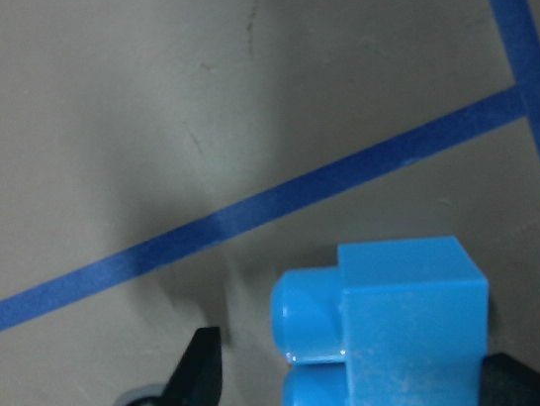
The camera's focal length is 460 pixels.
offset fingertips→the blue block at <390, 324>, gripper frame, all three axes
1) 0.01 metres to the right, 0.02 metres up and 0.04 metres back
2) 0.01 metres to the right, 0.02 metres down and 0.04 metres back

1

